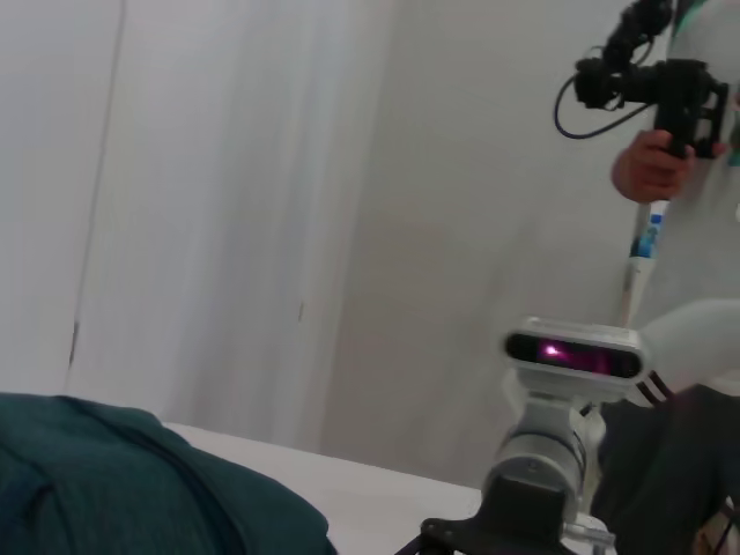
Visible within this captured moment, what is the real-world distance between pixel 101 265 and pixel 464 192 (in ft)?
3.95

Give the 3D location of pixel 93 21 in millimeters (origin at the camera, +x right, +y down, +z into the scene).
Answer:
(-243, -234, 641)

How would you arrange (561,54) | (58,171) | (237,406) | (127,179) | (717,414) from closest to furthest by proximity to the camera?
1. (58,171)
2. (127,179)
3. (717,414)
4. (237,406)
5. (561,54)

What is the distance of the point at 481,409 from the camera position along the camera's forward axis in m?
1.81

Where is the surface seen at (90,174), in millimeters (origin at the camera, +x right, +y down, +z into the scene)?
(-261, -102, 681)

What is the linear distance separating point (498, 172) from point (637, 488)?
2.995ft

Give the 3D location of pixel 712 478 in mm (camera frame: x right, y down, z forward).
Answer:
(516, 292, 1050)

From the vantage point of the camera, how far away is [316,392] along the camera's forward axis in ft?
5.52

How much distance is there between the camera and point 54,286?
2.175 feet

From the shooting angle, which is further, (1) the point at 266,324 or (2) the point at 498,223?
(2) the point at 498,223

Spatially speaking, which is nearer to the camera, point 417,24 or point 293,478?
point 293,478

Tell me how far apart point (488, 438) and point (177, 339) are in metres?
1.10

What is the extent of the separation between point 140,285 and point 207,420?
1.107 feet

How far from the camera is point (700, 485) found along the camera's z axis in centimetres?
105.7

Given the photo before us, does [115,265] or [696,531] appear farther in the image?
[696,531]

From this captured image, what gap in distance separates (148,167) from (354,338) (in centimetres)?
109.1

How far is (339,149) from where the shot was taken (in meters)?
1.48

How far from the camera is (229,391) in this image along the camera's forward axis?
3.717ft

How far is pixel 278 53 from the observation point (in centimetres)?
106.6

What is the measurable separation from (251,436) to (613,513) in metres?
0.62

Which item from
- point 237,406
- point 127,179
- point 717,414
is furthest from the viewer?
point 237,406

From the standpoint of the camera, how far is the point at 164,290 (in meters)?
0.86

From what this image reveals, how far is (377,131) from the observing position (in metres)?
1.78
